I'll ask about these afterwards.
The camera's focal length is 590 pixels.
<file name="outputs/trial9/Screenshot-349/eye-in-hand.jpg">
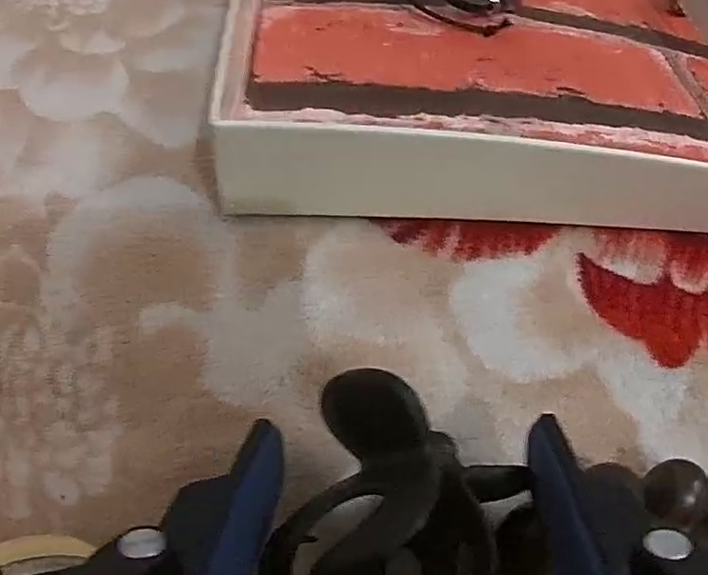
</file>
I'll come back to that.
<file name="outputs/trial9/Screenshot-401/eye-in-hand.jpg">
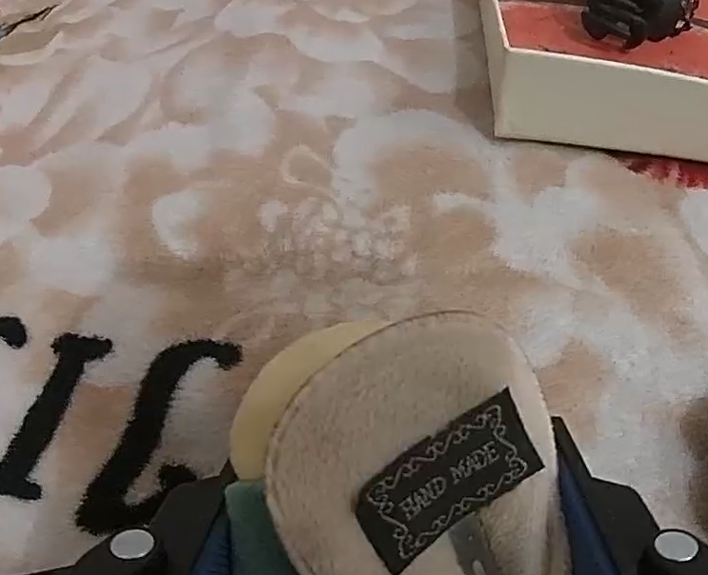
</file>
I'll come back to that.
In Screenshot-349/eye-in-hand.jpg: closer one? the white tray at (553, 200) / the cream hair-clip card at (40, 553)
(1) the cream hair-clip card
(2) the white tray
1

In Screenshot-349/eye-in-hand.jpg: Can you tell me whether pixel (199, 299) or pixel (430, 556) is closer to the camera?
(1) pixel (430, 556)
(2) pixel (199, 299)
1

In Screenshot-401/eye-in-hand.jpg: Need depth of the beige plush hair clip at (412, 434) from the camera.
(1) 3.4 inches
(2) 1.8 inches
1

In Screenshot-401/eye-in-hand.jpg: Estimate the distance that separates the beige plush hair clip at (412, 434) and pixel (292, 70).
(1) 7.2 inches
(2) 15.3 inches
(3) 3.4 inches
1

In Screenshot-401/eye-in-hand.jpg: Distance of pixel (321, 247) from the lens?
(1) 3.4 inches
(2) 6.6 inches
2

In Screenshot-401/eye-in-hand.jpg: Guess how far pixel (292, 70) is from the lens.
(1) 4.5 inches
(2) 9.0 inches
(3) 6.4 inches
2

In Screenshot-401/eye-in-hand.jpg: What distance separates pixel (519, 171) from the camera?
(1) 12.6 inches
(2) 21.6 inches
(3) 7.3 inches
3

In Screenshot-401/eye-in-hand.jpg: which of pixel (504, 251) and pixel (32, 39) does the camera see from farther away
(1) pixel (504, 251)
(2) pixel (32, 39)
2

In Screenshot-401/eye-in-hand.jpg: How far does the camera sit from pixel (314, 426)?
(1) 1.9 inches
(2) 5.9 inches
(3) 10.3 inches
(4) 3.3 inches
4

